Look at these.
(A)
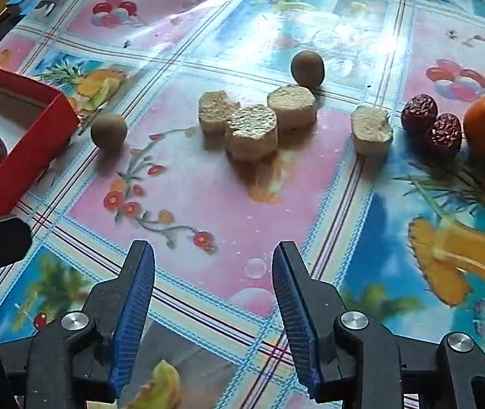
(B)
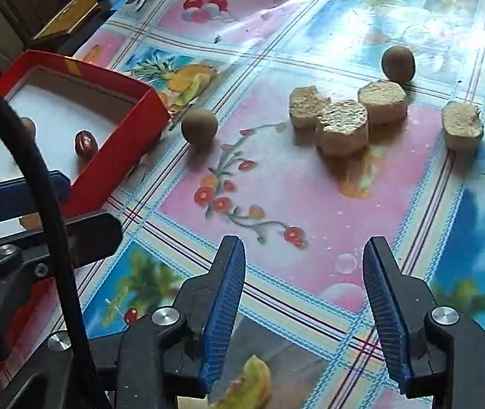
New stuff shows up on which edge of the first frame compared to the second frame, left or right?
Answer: right
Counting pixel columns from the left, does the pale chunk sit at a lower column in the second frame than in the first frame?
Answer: no
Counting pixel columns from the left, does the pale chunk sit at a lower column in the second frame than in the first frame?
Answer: no
